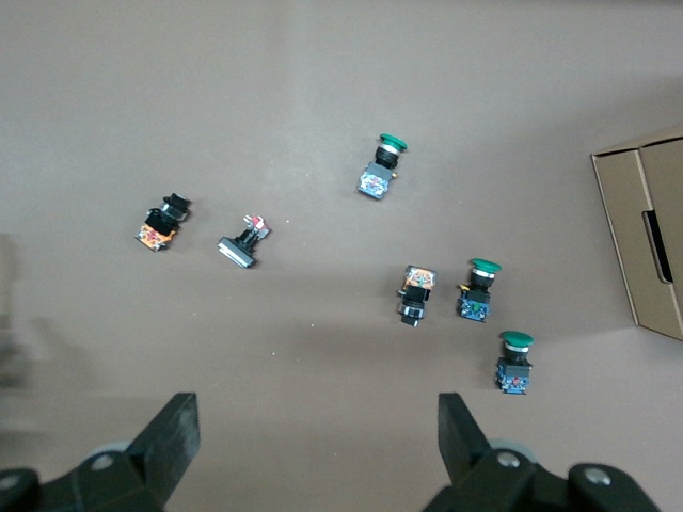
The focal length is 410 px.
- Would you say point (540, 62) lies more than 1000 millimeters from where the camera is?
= No
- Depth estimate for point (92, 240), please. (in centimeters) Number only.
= 55.1
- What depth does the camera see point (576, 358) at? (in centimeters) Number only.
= 56.1
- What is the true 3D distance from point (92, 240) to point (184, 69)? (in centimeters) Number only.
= 25.7
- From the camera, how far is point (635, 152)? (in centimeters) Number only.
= 45.7
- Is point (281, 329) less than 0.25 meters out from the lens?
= No
